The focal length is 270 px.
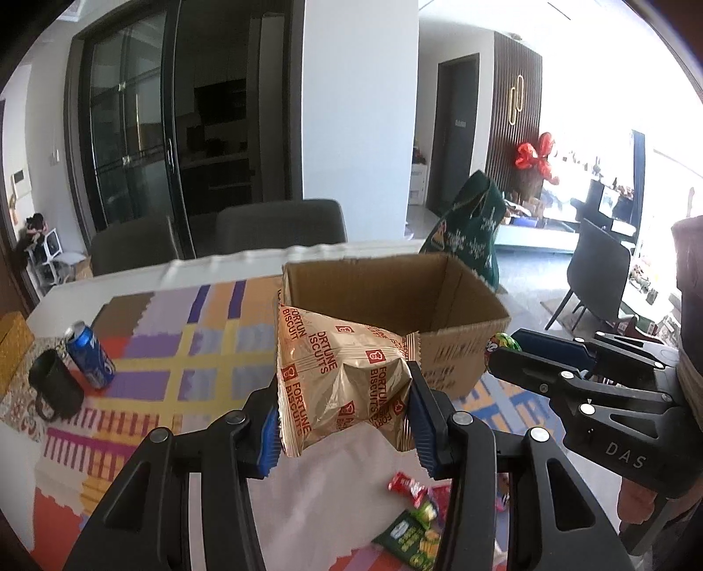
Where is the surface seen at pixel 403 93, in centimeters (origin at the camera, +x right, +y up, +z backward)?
(28.6, 107.3, -109.2)

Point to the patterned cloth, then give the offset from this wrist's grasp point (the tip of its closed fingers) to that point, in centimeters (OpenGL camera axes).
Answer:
[184,351], offset (-27.8, -5.4, -26.2)

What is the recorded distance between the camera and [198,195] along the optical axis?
280.9 centimetres

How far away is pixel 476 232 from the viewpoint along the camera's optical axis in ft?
1.42

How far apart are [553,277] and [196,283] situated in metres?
2.82

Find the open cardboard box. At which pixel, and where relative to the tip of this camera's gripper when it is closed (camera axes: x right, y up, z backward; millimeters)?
[461,351], offset (116, -19, -126)

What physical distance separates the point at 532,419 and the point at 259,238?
2.429ft

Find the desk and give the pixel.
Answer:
(66, 439)

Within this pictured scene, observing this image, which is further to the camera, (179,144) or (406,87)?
(179,144)

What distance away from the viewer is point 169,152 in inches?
43.27

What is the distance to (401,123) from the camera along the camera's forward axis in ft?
3.93

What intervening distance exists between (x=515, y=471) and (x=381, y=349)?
7.1 centimetres

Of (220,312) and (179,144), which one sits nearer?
(220,312)

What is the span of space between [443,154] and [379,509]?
376.8 centimetres

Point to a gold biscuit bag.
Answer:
(338, 377)

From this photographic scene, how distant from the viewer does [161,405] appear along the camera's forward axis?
302 mm

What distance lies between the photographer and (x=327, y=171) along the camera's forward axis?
1.29 metres

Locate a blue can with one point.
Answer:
(90, 354)

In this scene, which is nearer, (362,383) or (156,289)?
(362,383)

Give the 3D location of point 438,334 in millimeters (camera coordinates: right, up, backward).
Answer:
(80, -33, -231)

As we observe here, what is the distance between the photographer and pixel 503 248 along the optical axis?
2.24 m

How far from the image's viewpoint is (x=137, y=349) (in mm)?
380

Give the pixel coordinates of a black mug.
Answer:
(55, 389)
